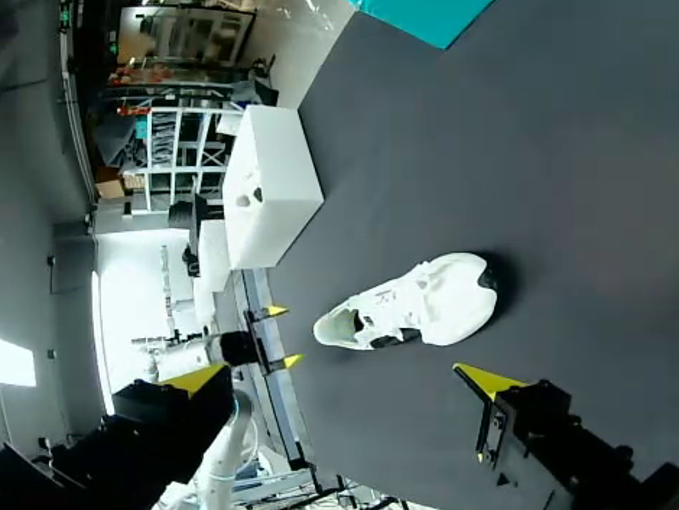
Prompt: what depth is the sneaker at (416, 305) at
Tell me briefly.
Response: From where the picture was taken, the sneaker at (416, 305) is about 13.5 inches away.

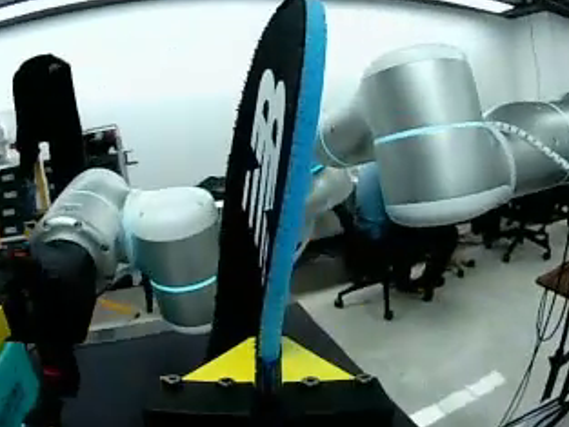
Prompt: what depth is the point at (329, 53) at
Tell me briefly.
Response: From where the picture was taken, the point at (329, 53) is about 128.7 inches away.

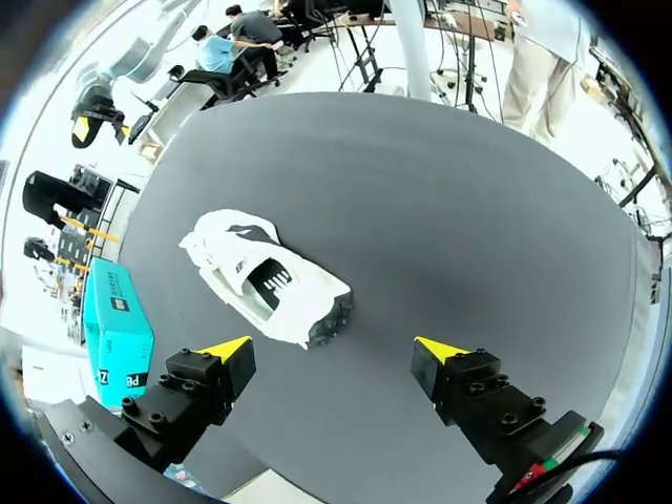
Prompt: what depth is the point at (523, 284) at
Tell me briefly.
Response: From where the picture was taken, the point at (523, 284) is about 7.7 inches away.

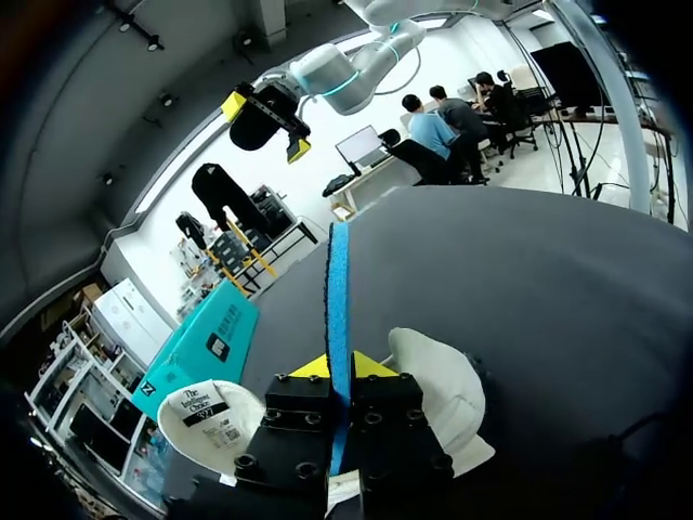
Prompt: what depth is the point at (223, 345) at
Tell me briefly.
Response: From where the picture was taken, the point at (223, 345) is about 17.6 inches away.

